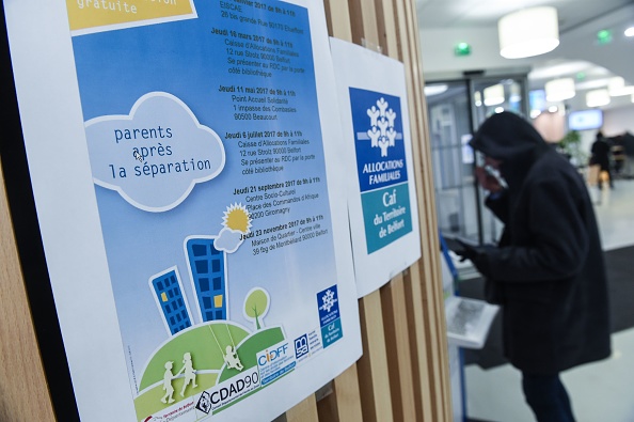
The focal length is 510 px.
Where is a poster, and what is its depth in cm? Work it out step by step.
Position in the image: (376, 165)
Opposite edges: (365, 49), (389, 280)
Apparent span = √((389 - 365)² + (280 - 49)²) = 232 px
Physical span ≈ 29.5 cm
Depth = focal length × physical span / apparent span = 510 × 29.5 / 232 = 64.8 cm
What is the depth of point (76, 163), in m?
0.412
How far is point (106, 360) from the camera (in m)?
0.421
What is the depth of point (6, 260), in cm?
40.1
